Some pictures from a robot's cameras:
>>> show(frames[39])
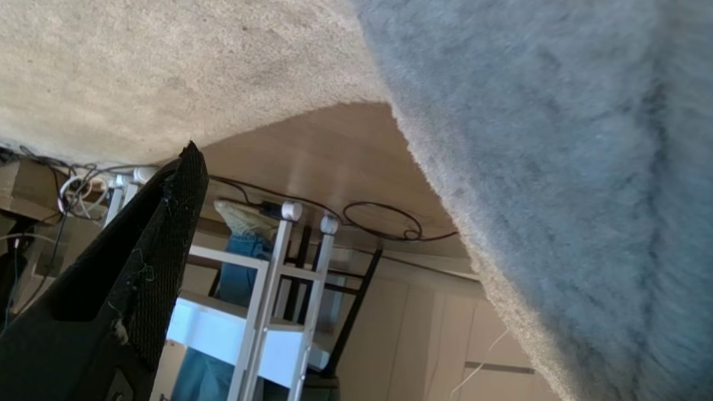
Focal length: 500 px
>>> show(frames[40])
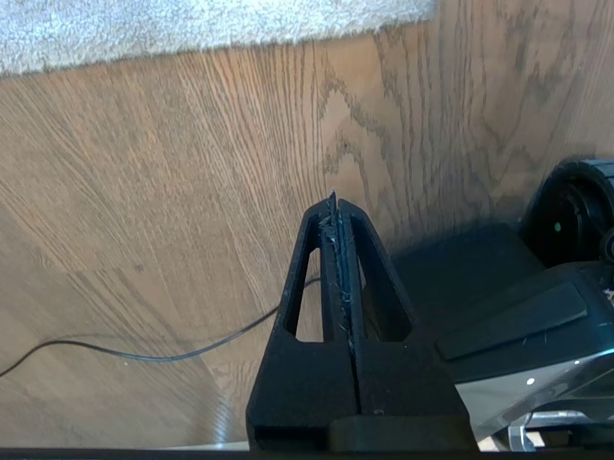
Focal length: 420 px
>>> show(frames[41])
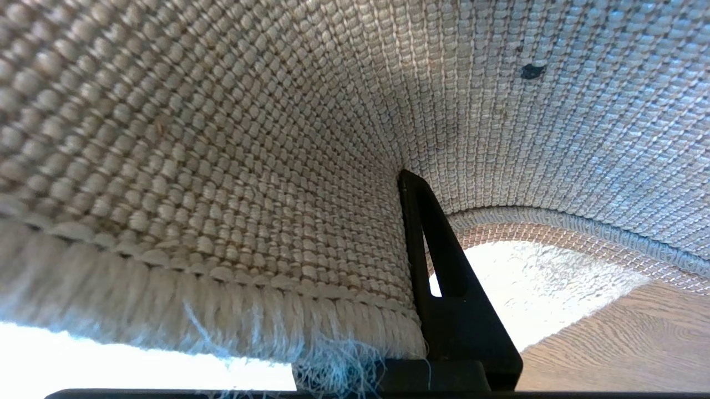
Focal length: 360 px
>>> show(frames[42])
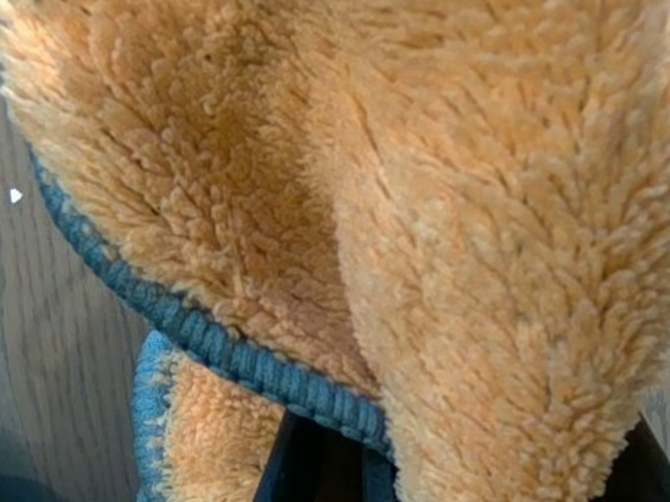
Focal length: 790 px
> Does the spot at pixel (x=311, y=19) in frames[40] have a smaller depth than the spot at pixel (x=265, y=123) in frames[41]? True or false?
false
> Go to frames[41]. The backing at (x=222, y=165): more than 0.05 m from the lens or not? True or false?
true
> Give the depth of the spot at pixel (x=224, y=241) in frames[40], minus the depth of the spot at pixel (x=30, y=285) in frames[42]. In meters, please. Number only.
0.08
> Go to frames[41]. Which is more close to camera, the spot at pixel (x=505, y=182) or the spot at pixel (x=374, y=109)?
spot at pixel (x=374, y=109)
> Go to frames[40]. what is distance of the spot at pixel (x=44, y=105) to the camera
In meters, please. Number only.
0.40
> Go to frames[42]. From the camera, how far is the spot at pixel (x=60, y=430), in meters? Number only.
0.50
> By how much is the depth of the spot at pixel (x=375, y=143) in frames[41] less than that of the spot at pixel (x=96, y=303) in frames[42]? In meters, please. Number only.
0.35
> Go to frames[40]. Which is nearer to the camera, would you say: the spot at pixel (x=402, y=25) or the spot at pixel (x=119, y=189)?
spot at pixel (x=402, y=25)
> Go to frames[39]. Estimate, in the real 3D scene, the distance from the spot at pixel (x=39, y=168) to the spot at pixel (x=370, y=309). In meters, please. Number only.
1.22
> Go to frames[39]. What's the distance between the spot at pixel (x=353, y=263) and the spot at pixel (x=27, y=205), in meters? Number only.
1.06
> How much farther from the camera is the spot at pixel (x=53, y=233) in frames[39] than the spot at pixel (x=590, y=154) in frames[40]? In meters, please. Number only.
1.19
